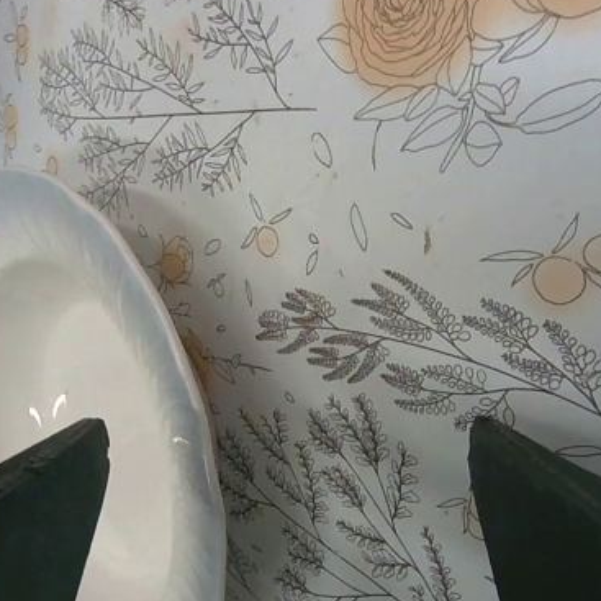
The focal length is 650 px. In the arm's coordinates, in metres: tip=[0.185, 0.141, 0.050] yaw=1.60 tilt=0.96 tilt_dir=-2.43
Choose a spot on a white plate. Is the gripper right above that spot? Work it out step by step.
White plate: at (51, 329)
Spot straight below the gripper: (384, 400)
Gap right in the image: about -0.164 m
Gap up in the image: about 0.004 m
Image right, in the arm's axes = (cos(yaw), sin(yaw)) = (cos(1.60), sin(1.60)) = (-0.029, 1.000)
Image up, in the arm's axes = (-sin(yaw), cos(yaw)) = (-1.000, -0.029)
Move = gap right * image right + gap up * image up = -0.164 * (-0.029, 1.000) + 0.004 * (-1.000, -0.029) = (0.001, -0.164) m
New position = tip + move = (0.185, 0.141) + (0.001, -0.164) = (0.186, -0.023) m
Distance to move = sqrt(0.001^2 + (-0.164)^2) = 0.164 m
Lined up (within 0.02 m)? 0.164 >= 0.02, so no
